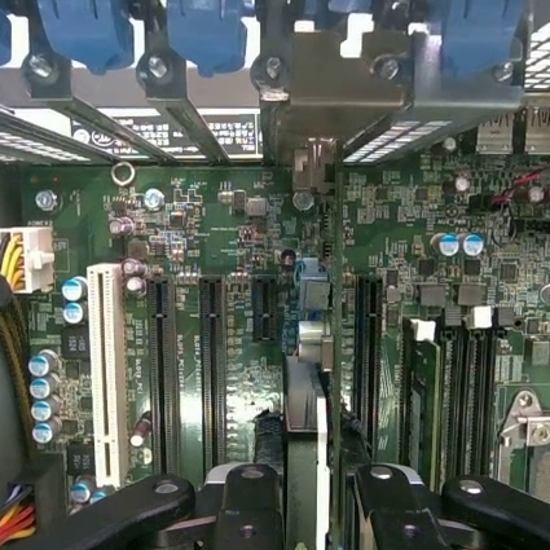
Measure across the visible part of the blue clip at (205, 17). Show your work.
True size ≈ 1.1 cm
Edges: (167, 19), (241, 17)
Size in the image = √((241 − 167)² + (19 − 17)²) = 74 px
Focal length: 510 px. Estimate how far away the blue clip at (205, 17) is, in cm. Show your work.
Depth = focal length × true size ÷ size in the image = 510 × 1.1 ÷ 74 = 7.6 cm
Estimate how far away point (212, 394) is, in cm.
20.7
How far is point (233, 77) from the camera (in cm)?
9.1
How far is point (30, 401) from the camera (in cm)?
20.2
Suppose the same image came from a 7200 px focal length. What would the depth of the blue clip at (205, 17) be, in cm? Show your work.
Depth = focal length × true size ÷ size in the image = 7200 × 1.1 ÷ 74 = 107.0 cm
